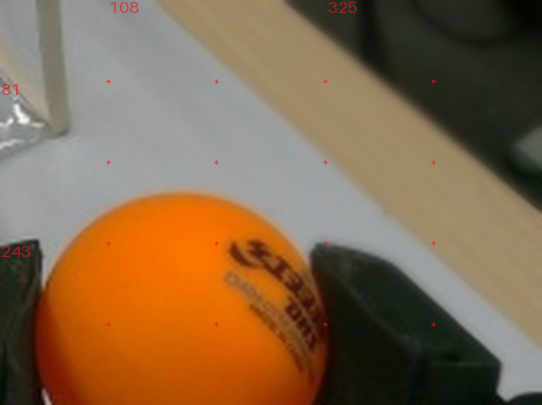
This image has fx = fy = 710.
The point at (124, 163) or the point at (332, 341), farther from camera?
Looks like the point at (124, 163).

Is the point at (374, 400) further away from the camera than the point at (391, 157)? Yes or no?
no

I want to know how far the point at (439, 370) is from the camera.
7.3 centimeters.

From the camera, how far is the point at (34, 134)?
Estimated at 34.6 centimeters.

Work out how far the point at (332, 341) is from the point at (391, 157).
Around 35.2 centimeters.

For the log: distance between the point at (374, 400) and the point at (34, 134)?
30.1 centimeters

